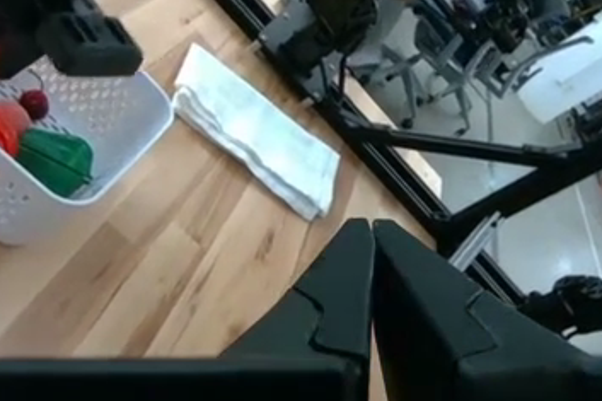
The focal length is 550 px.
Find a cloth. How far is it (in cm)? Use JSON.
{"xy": [220, 104], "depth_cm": 61.8}
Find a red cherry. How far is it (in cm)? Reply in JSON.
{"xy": [36, 101], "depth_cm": 43.3}
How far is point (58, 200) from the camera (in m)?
0.326
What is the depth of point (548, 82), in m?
4.651
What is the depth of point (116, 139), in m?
0.461
